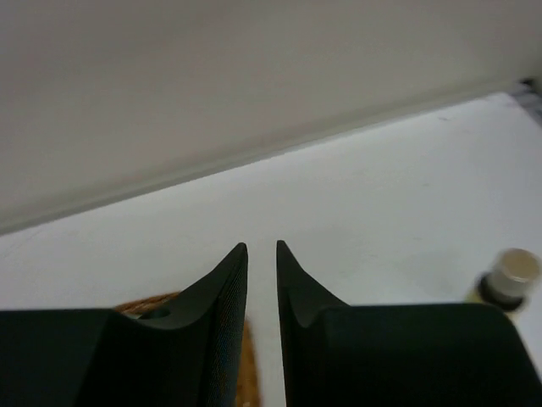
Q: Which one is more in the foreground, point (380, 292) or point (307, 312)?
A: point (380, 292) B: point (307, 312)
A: B: point (307, 312)
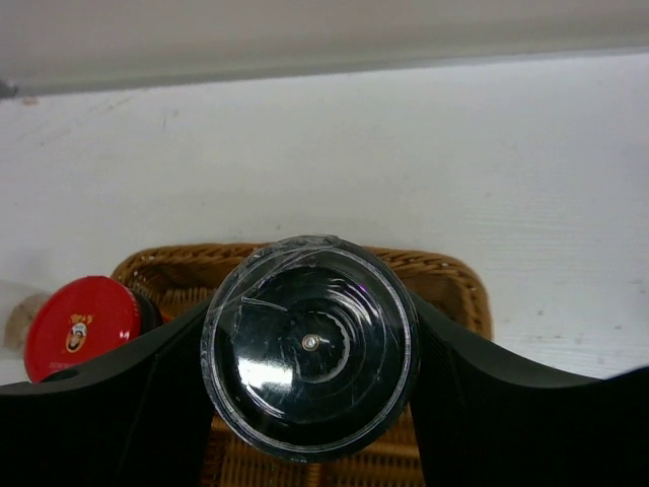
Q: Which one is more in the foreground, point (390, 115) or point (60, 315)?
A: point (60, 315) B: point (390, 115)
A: A: point (60, 315)
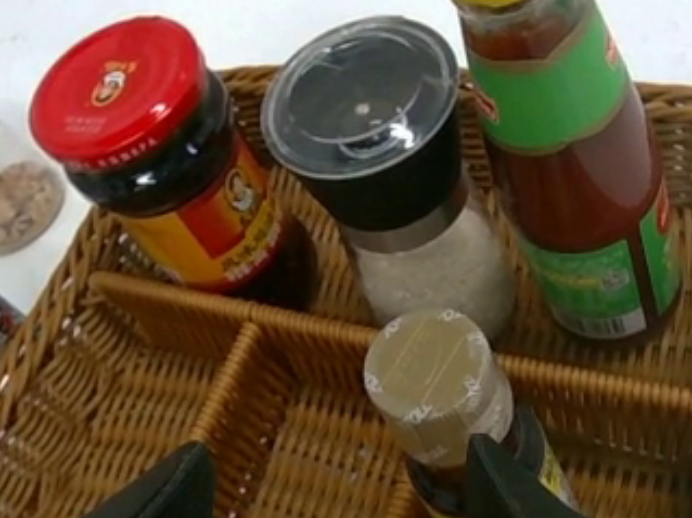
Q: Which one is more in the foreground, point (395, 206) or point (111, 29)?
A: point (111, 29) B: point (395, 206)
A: B: point (395, 206)
